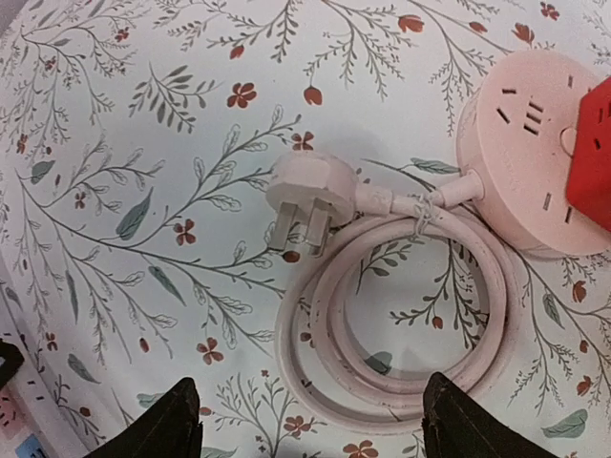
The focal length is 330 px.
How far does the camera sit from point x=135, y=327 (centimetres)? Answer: That's 16.0 cm.
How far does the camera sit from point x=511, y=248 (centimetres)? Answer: That's 13.6 cm.
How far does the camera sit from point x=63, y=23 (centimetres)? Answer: That's 20.7 cm.
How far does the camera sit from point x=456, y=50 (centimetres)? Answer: That's 14.9 cm.
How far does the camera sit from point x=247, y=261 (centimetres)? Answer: That's 15.4 cm.
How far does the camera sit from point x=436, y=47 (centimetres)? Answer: That's 15.1 cm.
